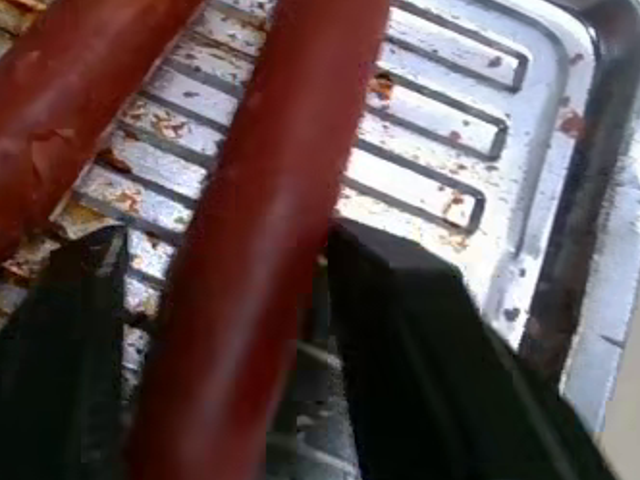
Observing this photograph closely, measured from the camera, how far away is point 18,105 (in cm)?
9.6

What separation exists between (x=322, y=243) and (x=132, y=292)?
2.8cm

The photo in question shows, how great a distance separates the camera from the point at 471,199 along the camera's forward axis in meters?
0.125

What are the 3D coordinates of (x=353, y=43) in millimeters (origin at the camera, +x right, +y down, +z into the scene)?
(5, -29, 111)

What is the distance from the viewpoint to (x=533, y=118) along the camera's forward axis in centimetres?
13.1

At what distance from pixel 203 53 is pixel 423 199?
0.042 meters

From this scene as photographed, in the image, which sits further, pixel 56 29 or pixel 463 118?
pixel 463 118

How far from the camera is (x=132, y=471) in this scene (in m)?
0.090

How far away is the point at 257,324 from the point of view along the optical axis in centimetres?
9.5

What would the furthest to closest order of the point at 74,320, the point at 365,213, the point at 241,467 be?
1. the point at 365,213
2. the point at 241,467
3. the point at 74,320

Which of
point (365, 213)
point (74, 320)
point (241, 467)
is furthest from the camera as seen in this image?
point (365, 213)

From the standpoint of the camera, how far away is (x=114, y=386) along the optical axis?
76mm

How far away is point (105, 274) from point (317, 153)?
0.116 ft

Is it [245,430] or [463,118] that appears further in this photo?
[463,118]

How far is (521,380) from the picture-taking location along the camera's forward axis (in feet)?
0.228

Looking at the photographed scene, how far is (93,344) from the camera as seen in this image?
0.070m

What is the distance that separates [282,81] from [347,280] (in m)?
0.031

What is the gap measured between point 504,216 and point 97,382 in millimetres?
76

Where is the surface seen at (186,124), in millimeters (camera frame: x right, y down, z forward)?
(-21, -18, 117)

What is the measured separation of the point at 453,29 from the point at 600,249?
43 mm

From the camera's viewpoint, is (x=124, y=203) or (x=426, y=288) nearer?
(x=426, y=288)

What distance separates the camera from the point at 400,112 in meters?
0.125

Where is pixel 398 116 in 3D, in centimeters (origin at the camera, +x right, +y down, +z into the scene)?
(1.2, -2.0, 12.5)
